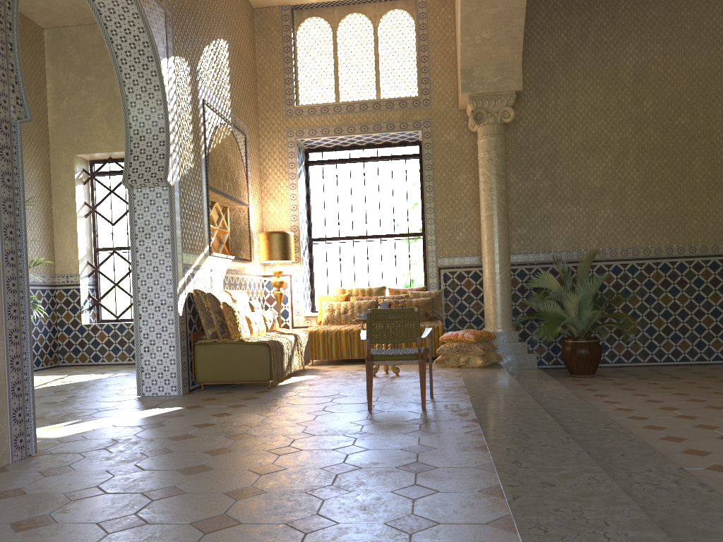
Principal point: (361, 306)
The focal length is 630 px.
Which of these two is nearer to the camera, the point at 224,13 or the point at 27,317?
the point at 27,317

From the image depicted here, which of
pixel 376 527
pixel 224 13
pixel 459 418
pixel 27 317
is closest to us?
pixel 376 527

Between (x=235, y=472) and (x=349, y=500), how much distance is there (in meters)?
1.22

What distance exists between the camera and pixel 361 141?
14.5 metres

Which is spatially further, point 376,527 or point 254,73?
point 254,73

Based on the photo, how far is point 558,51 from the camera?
527 inches

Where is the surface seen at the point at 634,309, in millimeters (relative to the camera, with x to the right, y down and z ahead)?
(5810, 76, 13310)

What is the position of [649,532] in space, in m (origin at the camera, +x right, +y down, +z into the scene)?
(1.58, 1.24, 3.43)

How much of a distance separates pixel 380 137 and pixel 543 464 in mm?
10682

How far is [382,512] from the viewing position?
392cm

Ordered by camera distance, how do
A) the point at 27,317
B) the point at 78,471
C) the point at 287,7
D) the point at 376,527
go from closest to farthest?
the point at 376,527
the point at 78,471
the point at 27,317
the point at 287,7

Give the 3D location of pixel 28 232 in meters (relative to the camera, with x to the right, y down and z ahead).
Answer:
(-7.38, -1.63, 13.86)

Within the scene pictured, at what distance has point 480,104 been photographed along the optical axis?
1259cm

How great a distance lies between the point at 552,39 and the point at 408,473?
462 inches

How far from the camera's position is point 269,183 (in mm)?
14149

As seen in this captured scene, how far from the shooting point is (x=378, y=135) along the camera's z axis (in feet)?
45.9

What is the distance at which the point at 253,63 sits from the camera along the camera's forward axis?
45.7 ft

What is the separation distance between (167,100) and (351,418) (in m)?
5.50

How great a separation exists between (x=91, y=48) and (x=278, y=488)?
44.9 ft

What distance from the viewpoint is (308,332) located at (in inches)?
504

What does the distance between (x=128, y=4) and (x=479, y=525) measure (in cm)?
809

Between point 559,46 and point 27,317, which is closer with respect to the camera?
point 27,317

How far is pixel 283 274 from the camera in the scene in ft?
46.4
